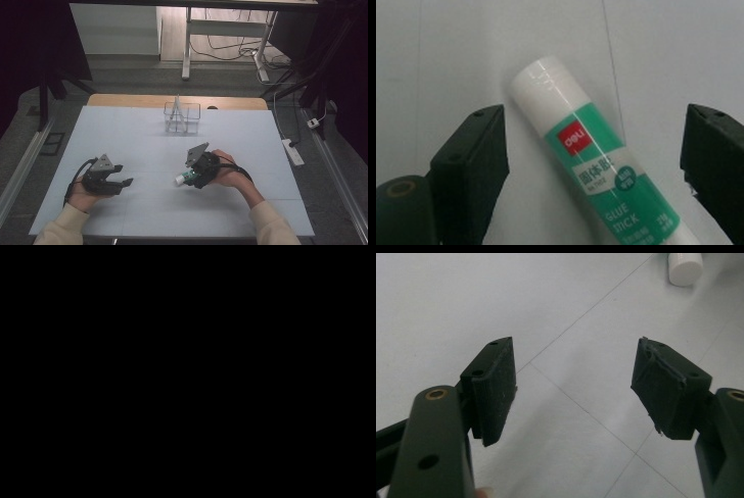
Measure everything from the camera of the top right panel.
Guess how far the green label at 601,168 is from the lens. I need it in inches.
About 4.5 inches from the camera.
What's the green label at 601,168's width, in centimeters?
I'd put it at 2.1 centimeters.
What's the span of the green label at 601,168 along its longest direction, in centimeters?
around 5.5 centimeters
